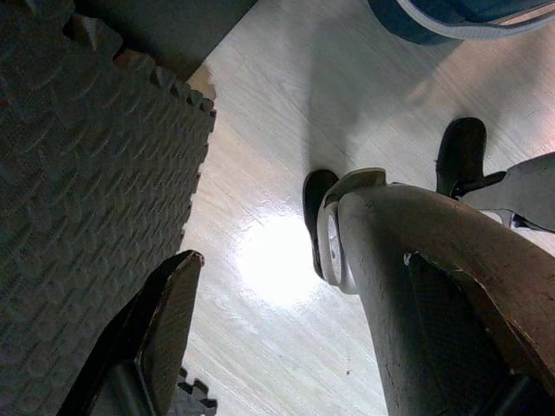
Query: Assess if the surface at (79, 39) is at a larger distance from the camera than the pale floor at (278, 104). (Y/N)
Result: N
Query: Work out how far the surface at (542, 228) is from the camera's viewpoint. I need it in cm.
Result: about 37.1cm
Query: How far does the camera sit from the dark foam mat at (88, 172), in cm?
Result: about 23.8cm
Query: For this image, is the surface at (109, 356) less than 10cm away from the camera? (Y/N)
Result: Y
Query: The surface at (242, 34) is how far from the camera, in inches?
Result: about 21.5in
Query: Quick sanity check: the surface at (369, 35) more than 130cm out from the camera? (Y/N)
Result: N
